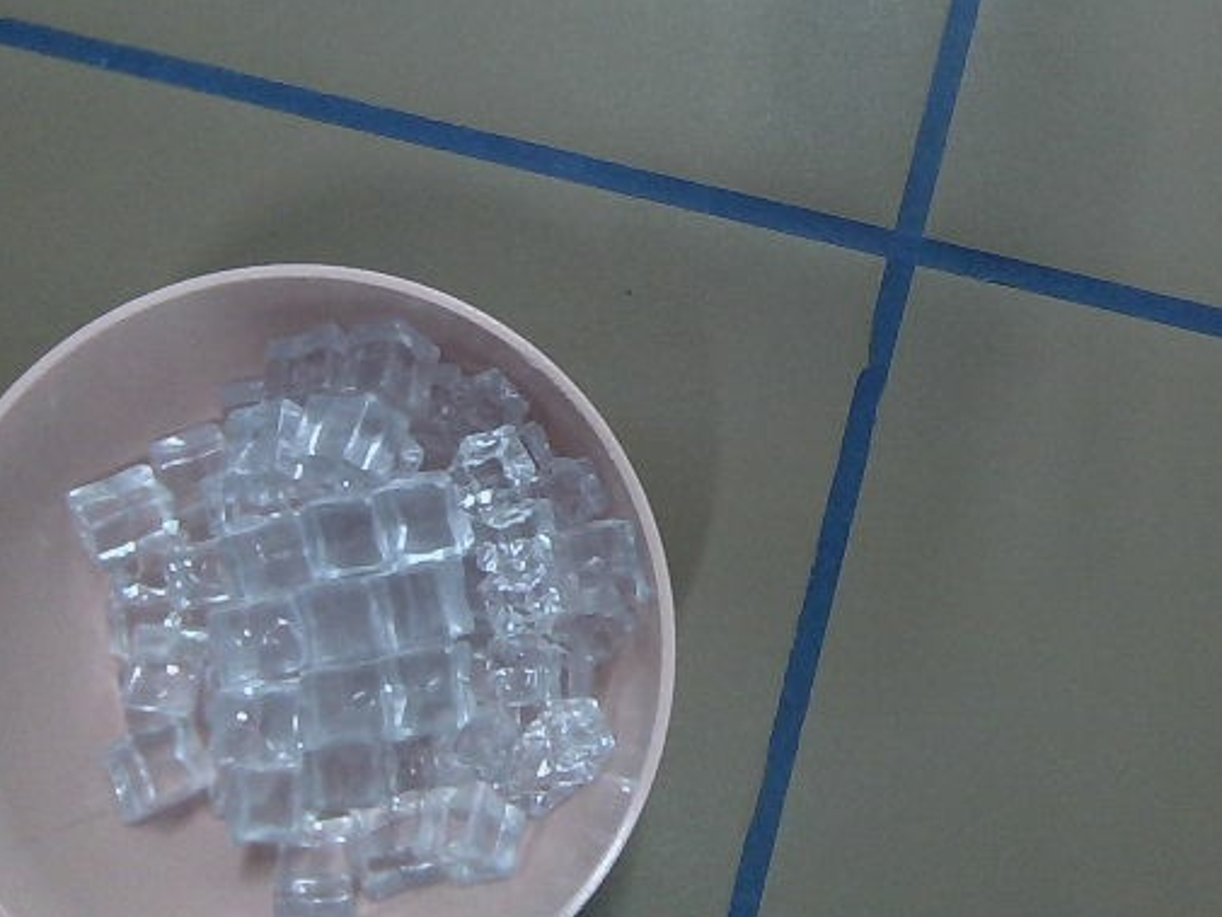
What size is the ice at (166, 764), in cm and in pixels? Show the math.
True span ≈ 2.9 cm
Endpoints: (114, 786), (204, 749)
Span in the image = √((204 − 114)² + (786 − 749)²) = 97 px
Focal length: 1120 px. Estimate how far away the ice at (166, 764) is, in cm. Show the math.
Depth = focal length × true span / span in the image = 1120 × 2.9 / 97 = 33.5 cm
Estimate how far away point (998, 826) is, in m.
0.38
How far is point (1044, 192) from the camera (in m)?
0.39
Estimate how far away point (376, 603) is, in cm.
32.9
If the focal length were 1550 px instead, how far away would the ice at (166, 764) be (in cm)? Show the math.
Depth = focal length × true span / span in the image = 1550 × 2.9 / 97 = 46.3 cm
